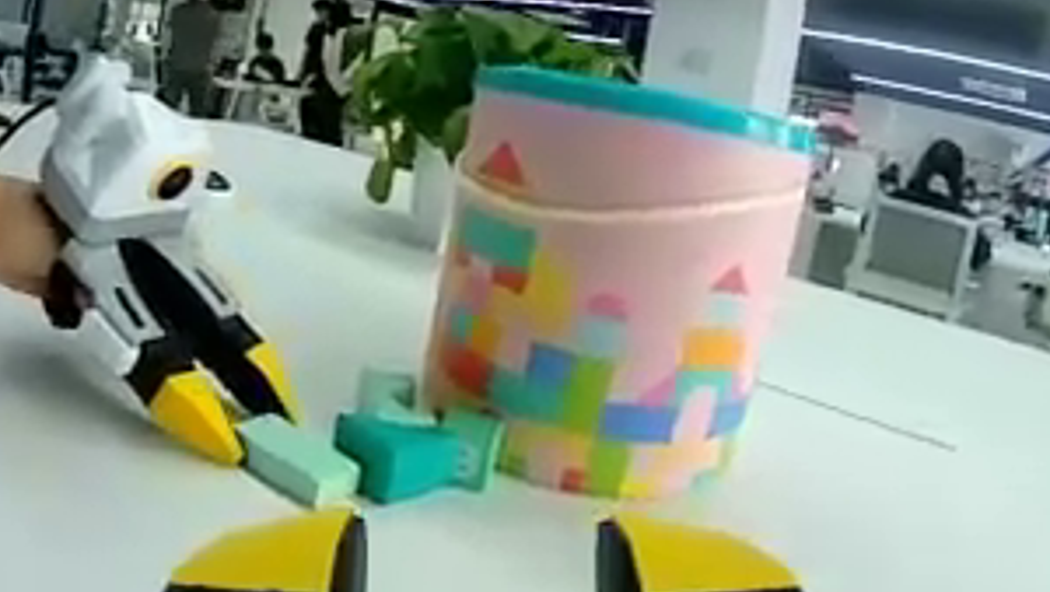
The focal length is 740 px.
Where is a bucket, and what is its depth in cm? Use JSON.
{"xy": [624, 218], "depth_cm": 33.0}
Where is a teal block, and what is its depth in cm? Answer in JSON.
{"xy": [299, 464], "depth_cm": 30.4}
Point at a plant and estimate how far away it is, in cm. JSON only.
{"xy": [407, 96], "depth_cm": 82.7}
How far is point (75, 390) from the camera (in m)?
0.346
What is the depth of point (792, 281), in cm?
108.9
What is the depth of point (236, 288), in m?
0.580
